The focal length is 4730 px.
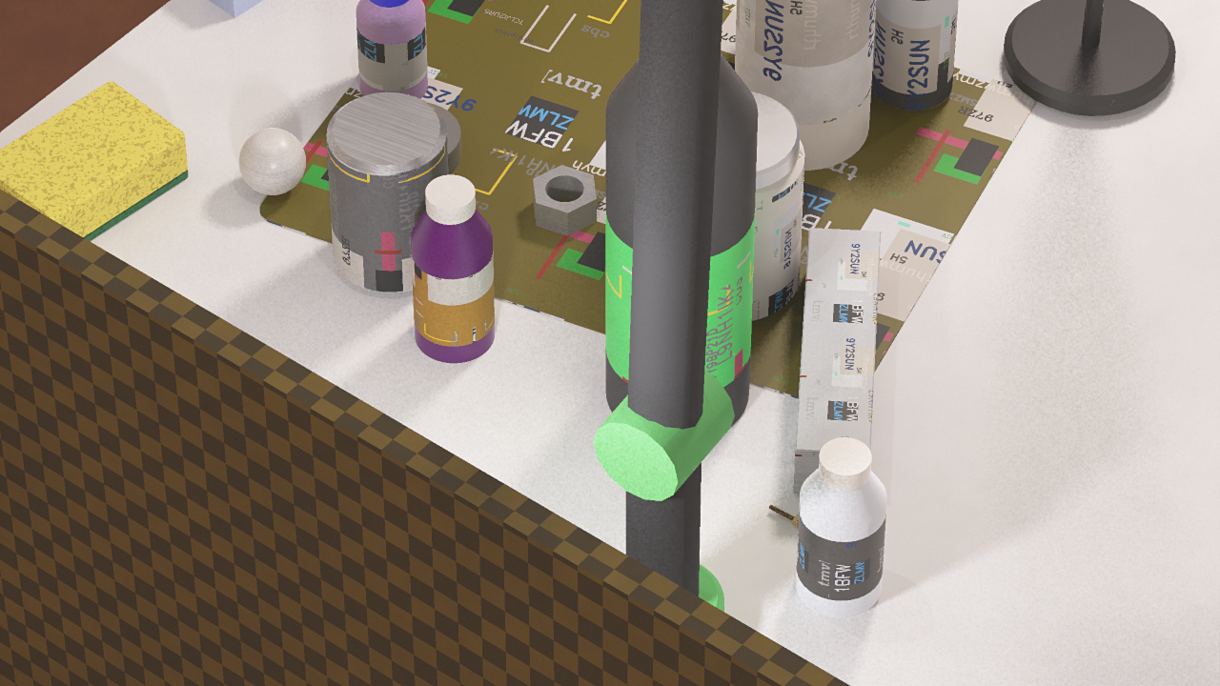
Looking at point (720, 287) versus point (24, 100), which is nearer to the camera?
point (720, 287)

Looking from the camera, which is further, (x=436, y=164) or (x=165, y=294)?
(x=436, y=164)

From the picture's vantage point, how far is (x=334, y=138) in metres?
2.899

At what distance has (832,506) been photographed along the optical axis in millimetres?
2716

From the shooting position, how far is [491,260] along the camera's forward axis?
2.881 metres

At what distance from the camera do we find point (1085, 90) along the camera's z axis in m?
3.066

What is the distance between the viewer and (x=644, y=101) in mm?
2442

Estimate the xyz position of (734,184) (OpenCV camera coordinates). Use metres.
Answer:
(0.072, -0.092, 2.732)

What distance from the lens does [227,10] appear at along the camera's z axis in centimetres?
314.6

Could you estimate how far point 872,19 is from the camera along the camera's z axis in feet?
9.798

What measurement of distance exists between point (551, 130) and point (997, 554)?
45.5cm

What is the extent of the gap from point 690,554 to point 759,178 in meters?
0.276

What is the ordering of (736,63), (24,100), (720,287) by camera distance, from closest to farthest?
(720,287) < (736,63) < (24,100)

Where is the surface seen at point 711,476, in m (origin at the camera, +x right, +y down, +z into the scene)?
(0.061, 0.081, 2.852)

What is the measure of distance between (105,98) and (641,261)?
2.039 ft

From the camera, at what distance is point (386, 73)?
120.42 inches

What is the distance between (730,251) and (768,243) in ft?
0.417
